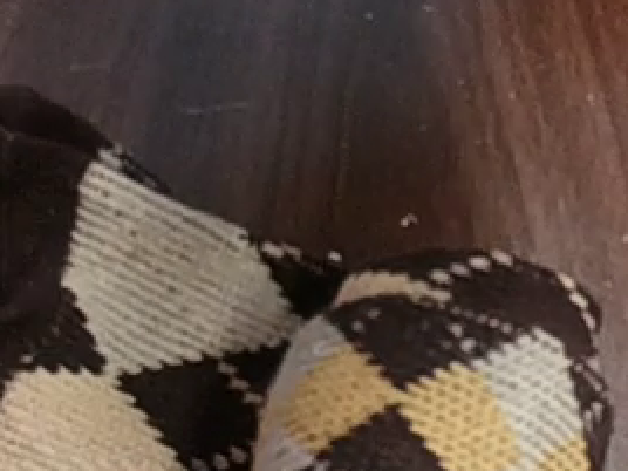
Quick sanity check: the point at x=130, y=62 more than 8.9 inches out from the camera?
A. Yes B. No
B
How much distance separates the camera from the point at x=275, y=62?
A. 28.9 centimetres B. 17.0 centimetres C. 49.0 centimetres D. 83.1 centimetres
B
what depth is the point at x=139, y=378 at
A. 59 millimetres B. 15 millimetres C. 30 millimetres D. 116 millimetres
D
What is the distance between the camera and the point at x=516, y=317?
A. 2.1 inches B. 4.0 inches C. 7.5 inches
B
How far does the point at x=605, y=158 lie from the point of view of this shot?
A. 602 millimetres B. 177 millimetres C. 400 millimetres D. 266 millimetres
B
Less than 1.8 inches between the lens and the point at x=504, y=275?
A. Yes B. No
B
